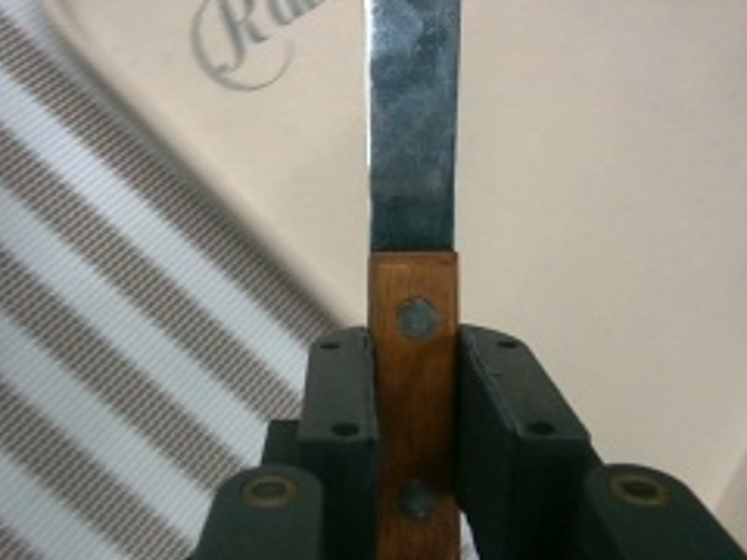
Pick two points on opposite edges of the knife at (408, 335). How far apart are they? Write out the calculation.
True size ≈ 1.2 cm
Opposite edges: (371, 335), (455, 335)
Size in pixels = 455 - 371 = 84 px
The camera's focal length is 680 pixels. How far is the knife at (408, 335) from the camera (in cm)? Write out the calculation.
Depth = focal length × true size / size in pixels = 680 × 1.2 / 84 = 9.7 cm
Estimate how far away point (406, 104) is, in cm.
9.1
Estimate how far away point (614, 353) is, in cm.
22.0
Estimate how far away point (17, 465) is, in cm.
15.4
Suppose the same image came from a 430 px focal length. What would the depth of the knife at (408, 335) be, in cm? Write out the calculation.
Depth = focal length × true size / size in pixels = 430 × 1.2 / 84 = 6.1 cm
